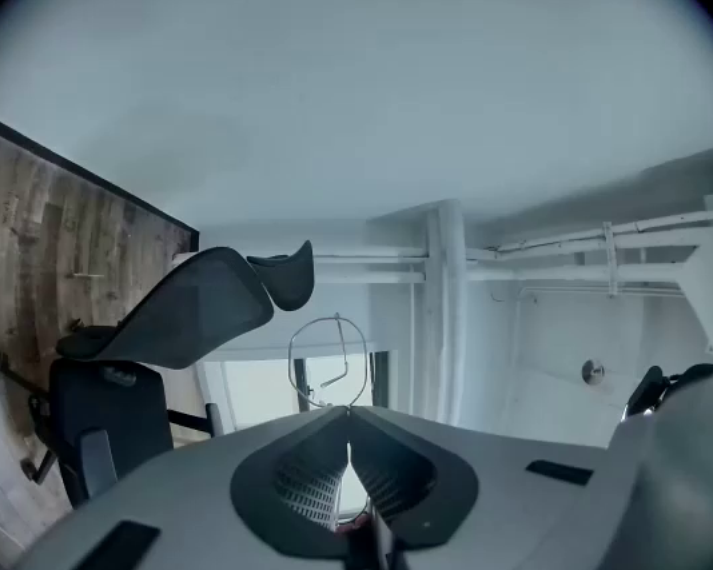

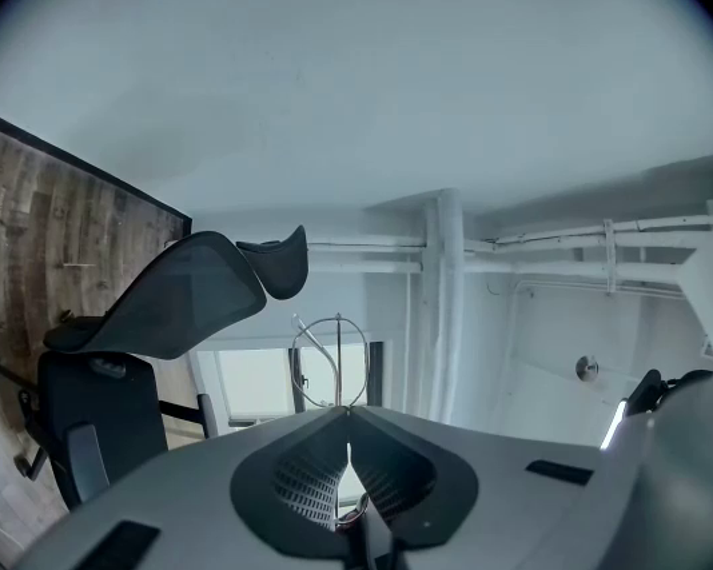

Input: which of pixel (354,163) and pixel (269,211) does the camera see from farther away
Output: pixel (269,211)
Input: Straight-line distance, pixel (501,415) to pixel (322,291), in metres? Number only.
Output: 2.44
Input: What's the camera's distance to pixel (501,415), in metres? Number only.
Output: 1.75
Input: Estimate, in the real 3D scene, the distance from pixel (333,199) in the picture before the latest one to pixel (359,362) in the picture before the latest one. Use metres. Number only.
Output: 1.40
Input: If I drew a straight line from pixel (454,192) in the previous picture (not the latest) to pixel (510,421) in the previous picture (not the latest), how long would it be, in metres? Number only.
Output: 2.43
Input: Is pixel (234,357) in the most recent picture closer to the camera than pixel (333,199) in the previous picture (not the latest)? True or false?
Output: false
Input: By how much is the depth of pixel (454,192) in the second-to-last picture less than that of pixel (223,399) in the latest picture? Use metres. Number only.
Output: 0.41
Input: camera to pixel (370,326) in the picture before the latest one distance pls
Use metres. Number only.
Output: 1.63
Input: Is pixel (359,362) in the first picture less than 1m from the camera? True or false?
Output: false
